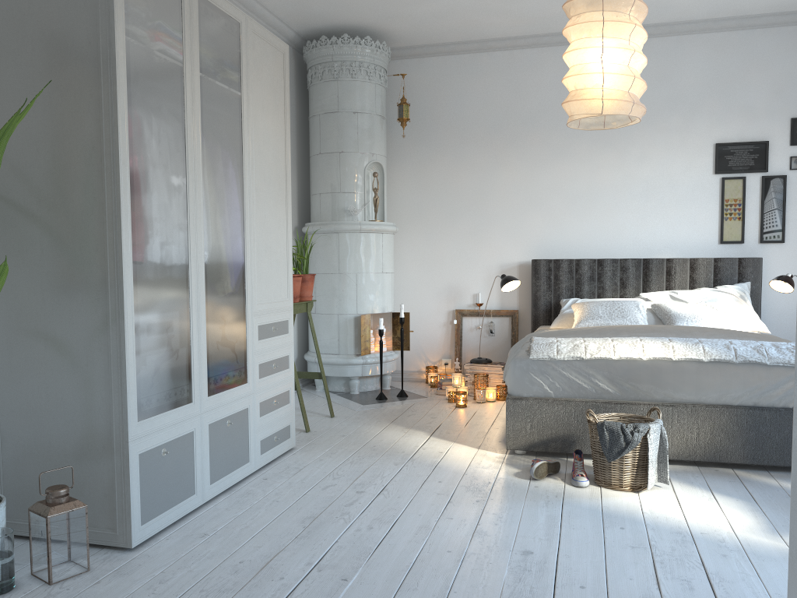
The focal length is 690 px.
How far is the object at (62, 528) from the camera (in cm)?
226.9
